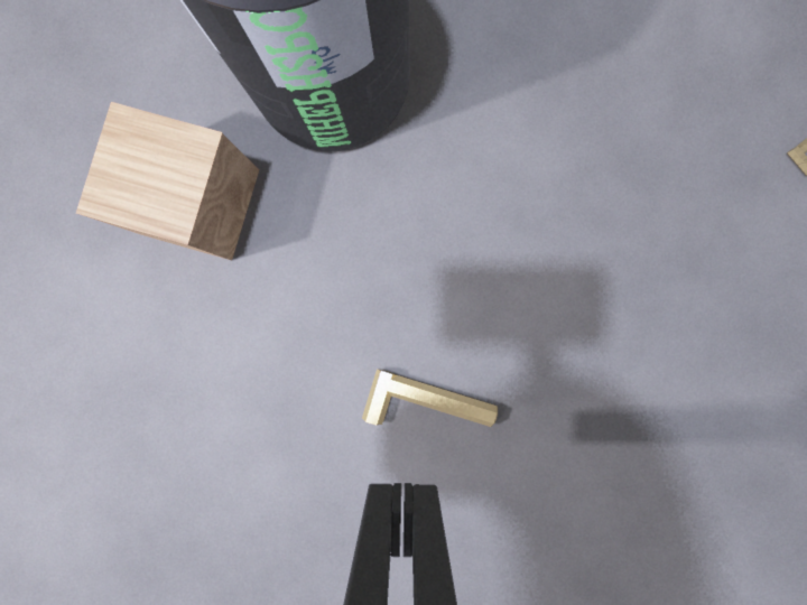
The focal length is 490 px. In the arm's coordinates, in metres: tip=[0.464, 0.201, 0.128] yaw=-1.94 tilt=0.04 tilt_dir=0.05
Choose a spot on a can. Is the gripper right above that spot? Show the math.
Can: at (315, 63)
Spot straight below the gripper: (406, 439)
Offset right in the picture ≈ -0.031 m
Offset up in the picture ≈ 0.133 m
Picture right, in the arm's axes = (cos(yaw), sin(yaw)) = (cos(-1.94), sin(-1.94)) = (-0.361, -0.933)
Picture up, in the arm's axes = (-sin(yaw), cos(yaw)) = (0.933, -0.361)
Move = offset right × picture right + offset up × picture up = -0.031 × (-0.361, -0.933) + 0.133 × (0.933, -0.361) = (0.135, -0.019) m
New position = tip + move = (0.464, 0.201) + (0.135, -0.019) = (0.599, 0.182) m
Length of the move = √(0.135² + (-0.019)²) = 0.136 m
Lined up (within 0.02 m)? 0.136 ≥ 0.02, so no
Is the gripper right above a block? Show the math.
Block: at (168, 182)
Spot straight below the gripper: (406, 439)
Offset right in the picture ≈ -0.093 m
Offset up in the picture ≈ 0.104 m
Picture right, in the arm's axes = (cos(yaw), sin(yaw)) = (cos(-1.94), sin(-1.94)) = (-0.361, -0.933)
Picture up, in the arm's axes = (-sin(yaw), cos(yaw)) = (0.933, -0.361)
Move = offset right × picture right + offset up × picture up = -0.093 × (-0.361, -0.933) + 0.104 × (0.933, -0.361) = (0.131, 0.049) m
New position = tip + move = (0.464, 0.201) + (0.131, 0.049) = (0.595, 0.250) m
Length of the move = √(0.131² + 0.049²) = 0.140 m
Lined up (within 0.02 m)? 0.140 ≥ 0.02, so no
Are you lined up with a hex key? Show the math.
Hex key: at (425, 398)
Spot straight below the gripper: (406, 439)
Offset right in the picture ≈ 0.007 m
Offset up in the picture ≈ 0.020 m
Picture right, in the arm's axes = (cos(yaw), sin(yaw)) = (cos(-1.94), sin(-1.94)) = (-0.361, -0.933)
Picture up, in the arm's axes = (-sin(yaw), cos(yaw)) = (0.933, -0.361)
Move = offset right × picture right + offset up × picture up = 0.007 × (-0.361, -0.933) + 0.020 × (0.933, -0.361) = (0.016, -0.014) m
New position = tip + move = (0.464, 0.201) + (0.016, -0.014) = (0.480, 0.187) m
Length of the move = √(0.016² + (-0.014)²) = 0.021 m
Lined up (within 0.02 m)? 0.021 ≥ 0.02, so no
